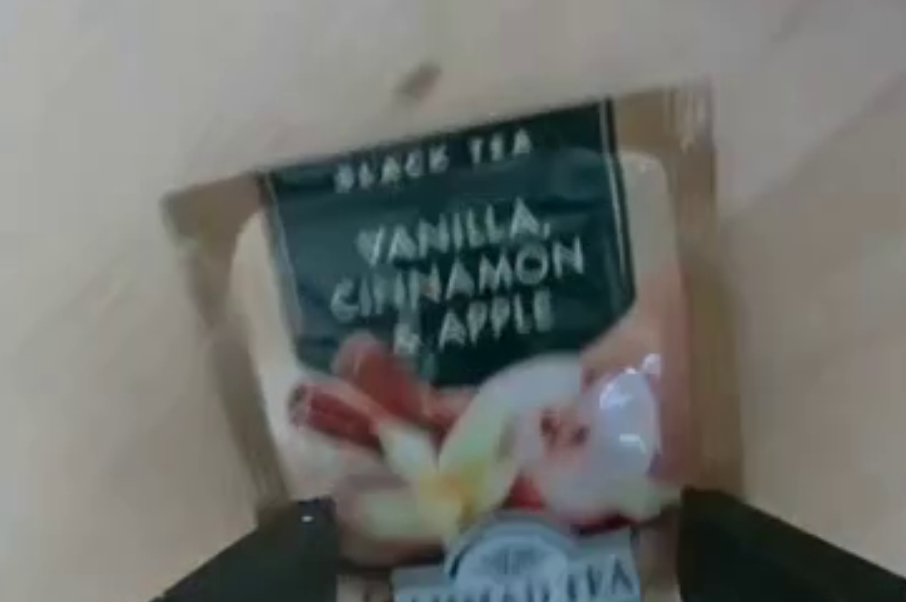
Find the distance between the dark label at (450, 234) and the camera. (in centimetres) Round it. Don't use digits.
Answer:
Nine centimetres
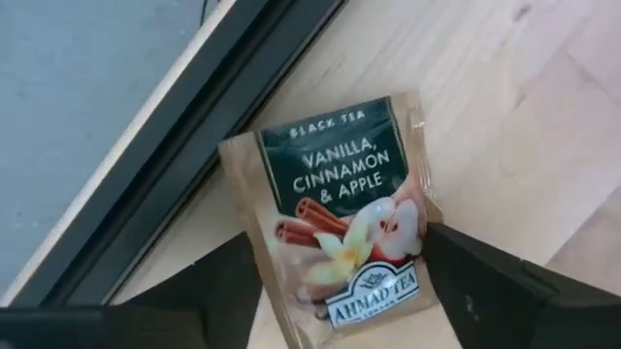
Find the distance between the dark label at (333, 154) and the camera. (in centimetres) Round it. Don't use digits.
Answer:
Eight centimetres
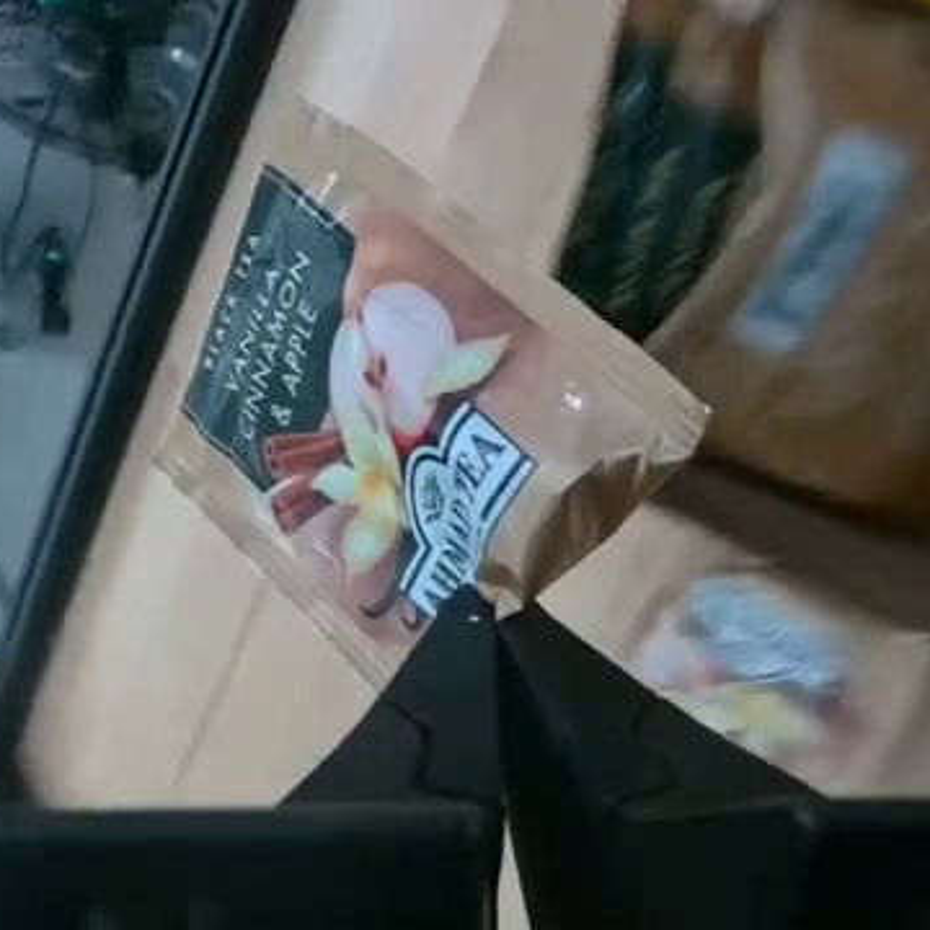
Find the distance between the dark label at (254, 399) and the camera. (in centimetres) Round it. Don't use digits.
Answer:
Thirteen centimetres
